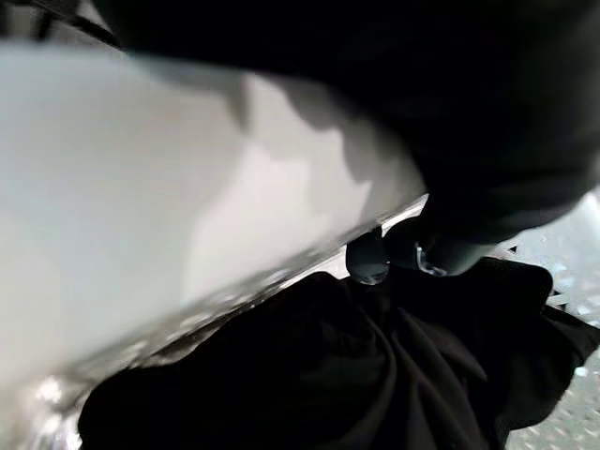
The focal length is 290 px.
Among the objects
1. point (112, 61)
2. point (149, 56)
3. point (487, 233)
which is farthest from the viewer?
point (487, 233)

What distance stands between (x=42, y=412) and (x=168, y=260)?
86 mm

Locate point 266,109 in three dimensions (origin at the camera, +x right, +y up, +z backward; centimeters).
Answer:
(-0.9, 3.1, -6.8)

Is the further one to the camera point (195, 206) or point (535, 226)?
point (535, 226)

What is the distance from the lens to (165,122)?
5.9 centimetres

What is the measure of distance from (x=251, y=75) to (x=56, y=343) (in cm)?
6.7

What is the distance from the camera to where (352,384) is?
0.114 meters

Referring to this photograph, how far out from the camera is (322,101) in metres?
0.074

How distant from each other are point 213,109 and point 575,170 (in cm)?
8.7

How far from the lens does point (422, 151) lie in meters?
0.084

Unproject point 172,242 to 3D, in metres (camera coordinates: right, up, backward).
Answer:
(-0.028, 0.000, -0.062)

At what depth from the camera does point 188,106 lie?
0.061 m

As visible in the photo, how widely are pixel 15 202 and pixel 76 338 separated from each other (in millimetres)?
27

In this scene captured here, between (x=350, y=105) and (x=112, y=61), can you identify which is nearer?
(x=112, y=61)

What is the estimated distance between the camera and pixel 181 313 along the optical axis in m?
0.078

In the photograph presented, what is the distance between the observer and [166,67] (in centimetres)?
5.8

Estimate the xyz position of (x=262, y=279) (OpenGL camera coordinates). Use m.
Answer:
(-0.012, -0.011, -0.082)

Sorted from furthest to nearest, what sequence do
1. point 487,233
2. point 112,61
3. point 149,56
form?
point 487,233
point 149,56
point 112,61

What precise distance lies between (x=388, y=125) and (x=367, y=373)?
92 millimetres

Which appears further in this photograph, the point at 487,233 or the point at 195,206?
the point at 487,233

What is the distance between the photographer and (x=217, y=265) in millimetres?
70

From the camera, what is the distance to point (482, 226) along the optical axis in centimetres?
9.7
